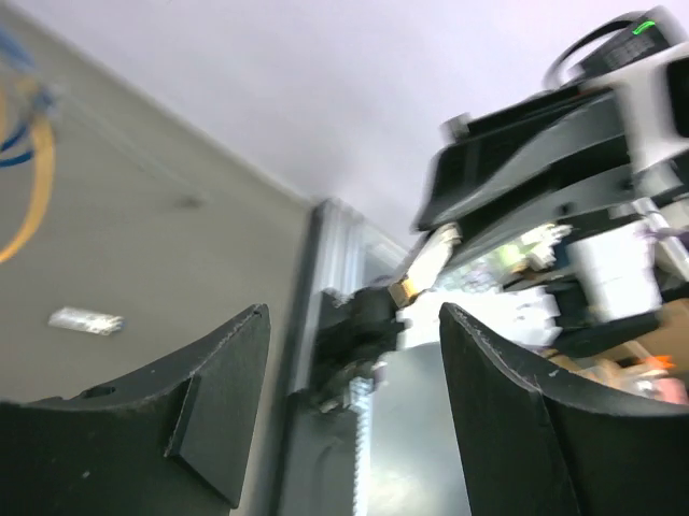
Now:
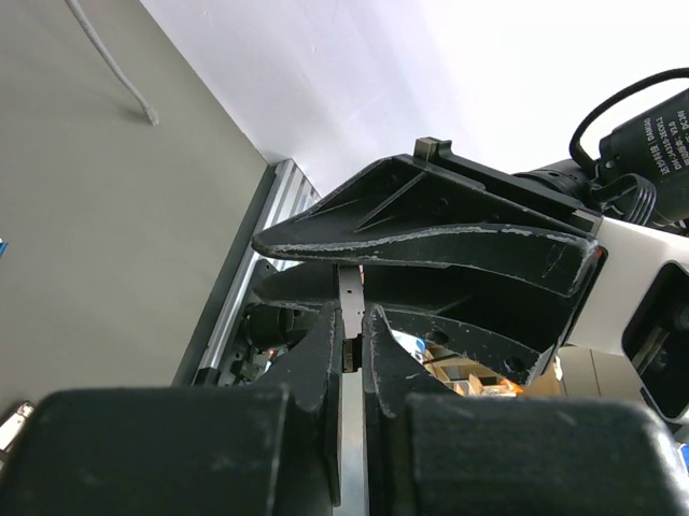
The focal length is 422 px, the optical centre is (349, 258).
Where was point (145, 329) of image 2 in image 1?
hidden
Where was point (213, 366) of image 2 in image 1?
[305, 387]
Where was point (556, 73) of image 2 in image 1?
[532, 43]
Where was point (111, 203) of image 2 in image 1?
[189, 274]
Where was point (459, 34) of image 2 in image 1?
[430, 45]
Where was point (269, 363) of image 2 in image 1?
[352, 377]
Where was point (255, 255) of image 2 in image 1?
[317, 287]
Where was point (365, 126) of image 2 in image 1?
[382, 149]
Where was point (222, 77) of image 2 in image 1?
[254, 151]
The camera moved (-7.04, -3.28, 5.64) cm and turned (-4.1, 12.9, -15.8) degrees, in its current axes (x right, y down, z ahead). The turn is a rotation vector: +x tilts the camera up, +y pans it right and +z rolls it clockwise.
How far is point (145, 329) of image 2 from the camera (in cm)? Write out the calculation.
Same point in image 1: hidden, so can't triangulate
Estimated depth ~ 42.5 cm
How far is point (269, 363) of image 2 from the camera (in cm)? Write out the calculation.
Same point in image 1: (352, 377)
Lens distortion: small
Without the rotation = (352, 377) rotated by (4.1, -12.9, 15.8) degrees = (228, 332)
Shift in x = 228 - 269 = -41 px
Pixels from centre = 228 - 349 = -121 px
Depth = (focal length * move right - pixels from centre * move ahead) / shift = (422 * (-7.04) - (-121) * 5.64) / (-41) = (-2970.88 - (-682.44)) / (-41) = -2288.44 / (-41) = 55.8 cm
